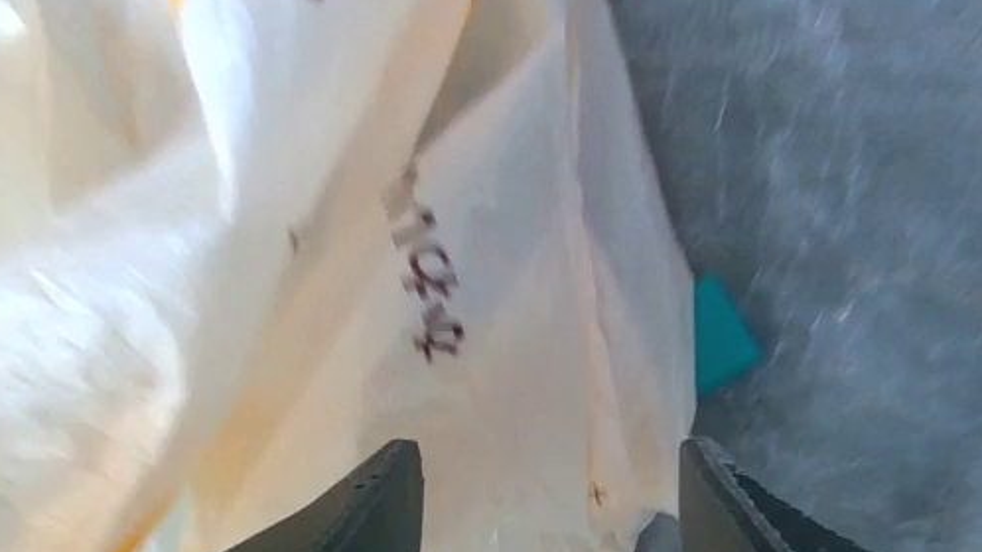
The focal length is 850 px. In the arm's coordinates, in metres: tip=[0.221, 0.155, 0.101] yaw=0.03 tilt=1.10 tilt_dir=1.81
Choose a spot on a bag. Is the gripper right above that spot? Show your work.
Bag: pixel (233, 231)
Spot straight below the gripper: (643, 468)
Gap right in the image ≈ -0.032 m
Gap up in the image ≈ 0.031 m
Image right, in the arm's axes = (cos(yaw), sin(yaw)) = (cos(0.03), sin(0.03)) = (1.000, 0.030)
Image up, in the arm's axes = (-sin(yaw), cos(yaw)) = (-0.030, 1.000)
Move = gap right × image right + gap up × image up = -0.032 × (1.000, 0.030) + 0.031 × (-0.030, 1.000) = (-0.033, 0.030) m
New position = tip + move = (0.221, 0.155) + (-0.033, 0.030) = (0.188, 0.185) m
Length of the move = √((-0.033)² + 0.030²) = 0.045 m
Lined up (within 0.02 m)? 0.045 ≥ 0.02, so no
